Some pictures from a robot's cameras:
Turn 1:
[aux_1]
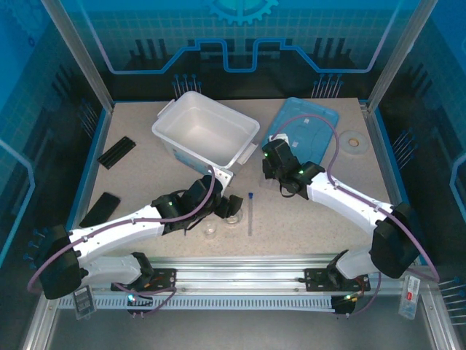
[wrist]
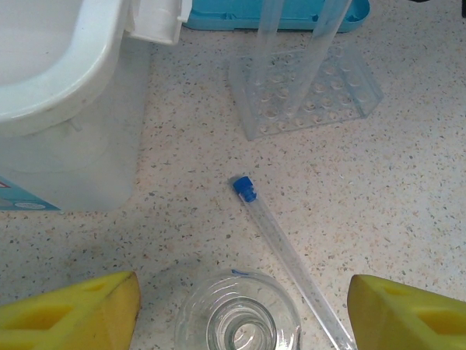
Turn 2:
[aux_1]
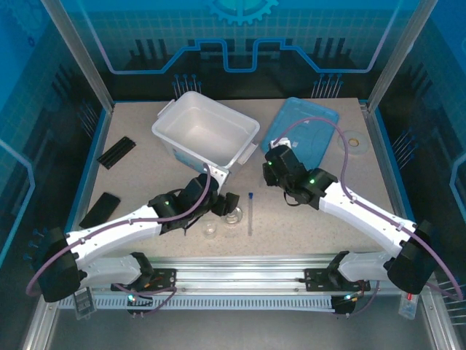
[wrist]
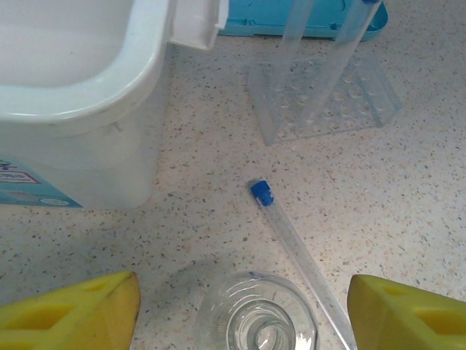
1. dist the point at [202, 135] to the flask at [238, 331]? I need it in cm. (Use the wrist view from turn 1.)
18.0
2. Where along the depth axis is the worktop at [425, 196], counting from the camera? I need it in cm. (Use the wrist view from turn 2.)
28.9
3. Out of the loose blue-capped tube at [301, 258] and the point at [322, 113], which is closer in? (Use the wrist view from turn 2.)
loose blue-capped tube at [301, 258]
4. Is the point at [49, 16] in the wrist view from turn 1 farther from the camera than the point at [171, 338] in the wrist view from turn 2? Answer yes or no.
yes
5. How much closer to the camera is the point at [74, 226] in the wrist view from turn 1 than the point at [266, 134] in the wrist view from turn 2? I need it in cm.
5.5
